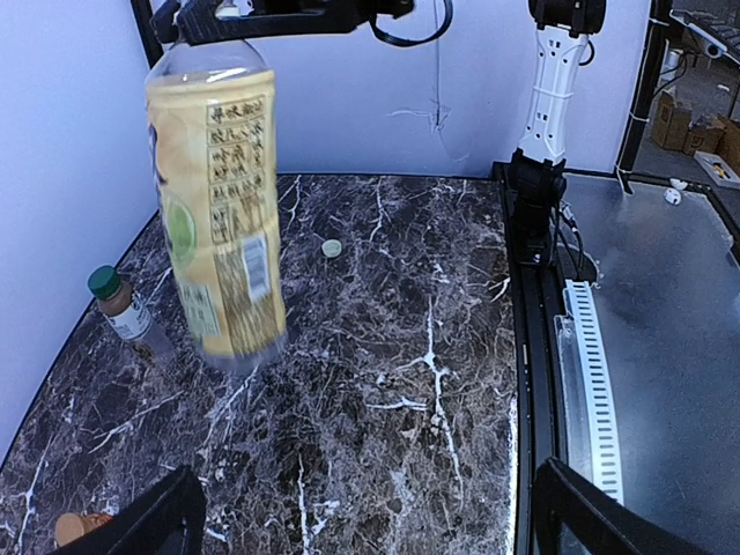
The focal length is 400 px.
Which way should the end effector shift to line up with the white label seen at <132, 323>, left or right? Left.
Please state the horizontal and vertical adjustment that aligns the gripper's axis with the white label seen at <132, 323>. 28.6 cm to the left, then 13.9 cm down.
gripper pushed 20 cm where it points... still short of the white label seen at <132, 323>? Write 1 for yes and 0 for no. 1
